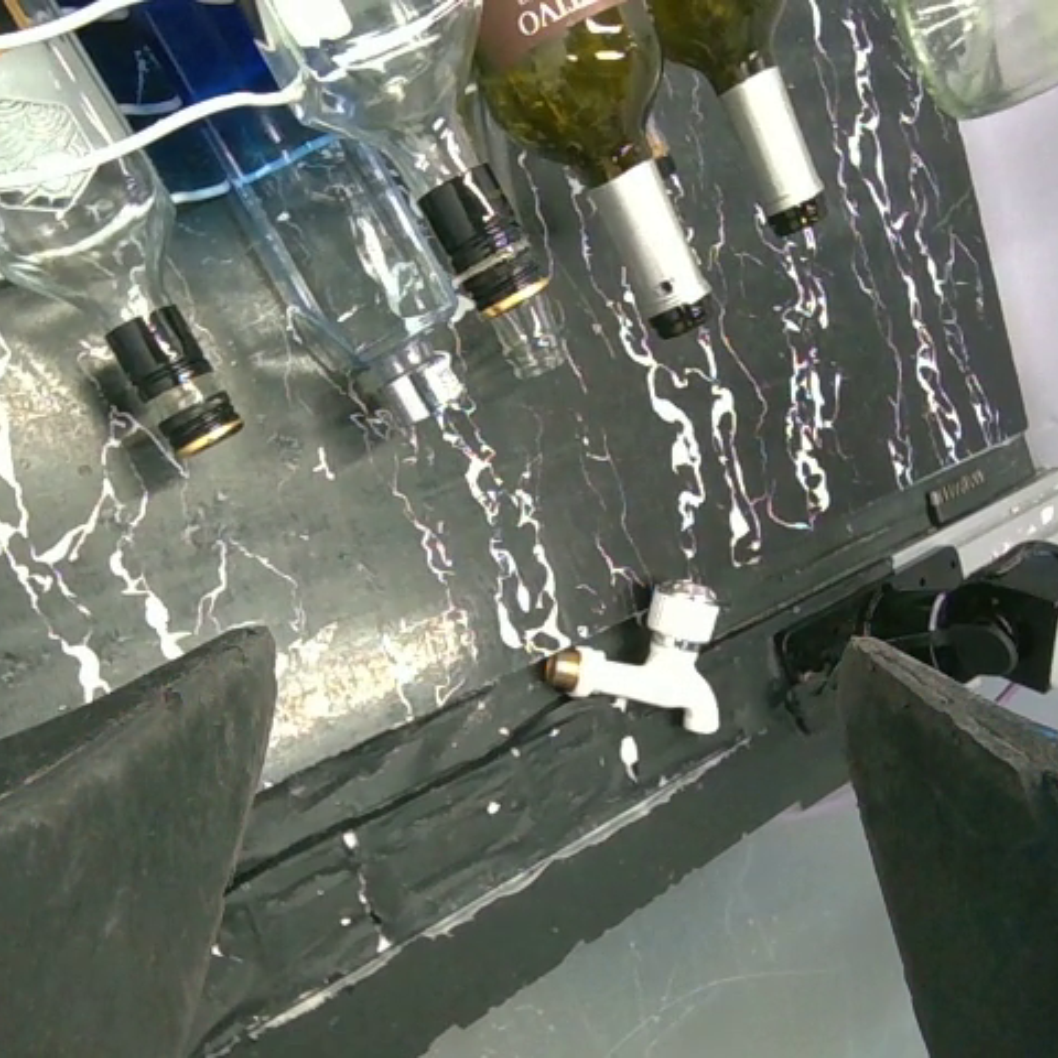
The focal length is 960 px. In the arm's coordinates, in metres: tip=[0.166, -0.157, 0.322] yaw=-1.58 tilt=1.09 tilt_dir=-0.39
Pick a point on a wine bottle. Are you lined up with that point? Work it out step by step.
Wine bottle: at (567, 54)
Going straight down, the gripper lands at: (137, 631)
Gap right in the image ≈ 0.107 m
Gap up in the image ≈ 0.213 m
Image right, in the arm's axes = (cos(yaw), sin(yaw)) = (cos(-1.58), sin(-1.58)) = (-0.009, -1.000)
Image up, in the arm's axes = (-sin(yaw), cos(yaw)) = (1.000, -0.009)
Move = gap right × image right + gap up × image up = 0.107 × (-0.009, -1.000) + 0.213 × (1.000, -0.009) = (0.212, -0.109) m
Goal = tip + move = (0.166, -0.157) + (0.212, -0.109) = (0.378, -0.266) m
Distance to move = √(0.212² + (-0.109)²) = 0.238 m
Lined up (within 0.02 m)? 0.238 ≥ 0.02, so no
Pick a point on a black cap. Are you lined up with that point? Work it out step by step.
Black cap: at (787, 221)
Going straight down, the gripper lands at: (137, 631)
Gap right in the image ≈ 0.236 m
Gap up in the image ≈ 0.185 m
Image right, in the arm's axes = (cos(yaw), sin(yaw)) = (cos(-1.58), sin(-1.58)) = (-0.009, -1.000)
Image up, in the arm's axes = (-sin(yaw), cos(yaw)) = (1.000, -0.009)
Move = gap right × image right + gap up × image up = 0.236 × (-0.009, -1.000) + 0.185 × (1.000, -0.009) = (0.183, -0.238) m
Goal = tip + move = (0.166, -0.157) + (0.183, -0.238) = (0.349, -0.395) m
Distance to move = √(0.183² + (-0.238)²) = 0.300 m
Lined up (within 0.02 m)? 0.300 ≥ 0.02, so no
